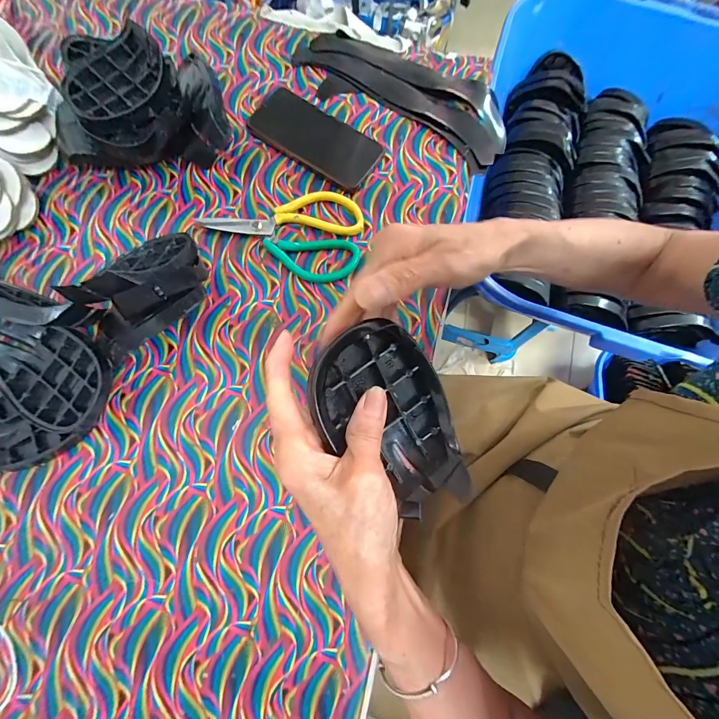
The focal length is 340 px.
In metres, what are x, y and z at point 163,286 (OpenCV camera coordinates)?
(-0.181, -0.068, 0.316)

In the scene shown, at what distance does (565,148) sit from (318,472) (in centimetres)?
71.8

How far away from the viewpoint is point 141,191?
414 mm

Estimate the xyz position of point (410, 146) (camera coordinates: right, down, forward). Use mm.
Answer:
(66, -274, 440)

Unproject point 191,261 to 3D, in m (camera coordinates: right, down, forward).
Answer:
(-0.168, -0.097, 0.341)

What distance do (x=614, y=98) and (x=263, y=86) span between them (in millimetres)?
666

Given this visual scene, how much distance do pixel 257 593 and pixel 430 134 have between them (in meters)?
0.555

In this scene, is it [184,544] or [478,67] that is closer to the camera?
[184,544]

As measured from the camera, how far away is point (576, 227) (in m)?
0.291

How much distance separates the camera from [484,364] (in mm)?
1096

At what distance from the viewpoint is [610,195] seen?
595mm

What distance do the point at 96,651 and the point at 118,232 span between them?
42.3cm

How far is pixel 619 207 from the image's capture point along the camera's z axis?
0.587 m

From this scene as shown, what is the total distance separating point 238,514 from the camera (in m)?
0.331

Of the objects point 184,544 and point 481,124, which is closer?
point 184,544

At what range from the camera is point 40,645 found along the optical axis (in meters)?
0.306

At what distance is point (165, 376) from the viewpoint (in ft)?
1.184

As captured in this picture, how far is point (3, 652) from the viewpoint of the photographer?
0.305 metres

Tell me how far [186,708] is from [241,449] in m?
0.220

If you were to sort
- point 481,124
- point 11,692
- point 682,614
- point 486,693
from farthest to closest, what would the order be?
1. point 481,124
2. point 11,692
3. point 486,693
4. point 682,614

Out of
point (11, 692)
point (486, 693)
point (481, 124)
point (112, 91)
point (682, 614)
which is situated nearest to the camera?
point (682, 614)

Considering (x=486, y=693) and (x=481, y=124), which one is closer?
(x=486, y=693)

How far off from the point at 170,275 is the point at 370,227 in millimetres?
223
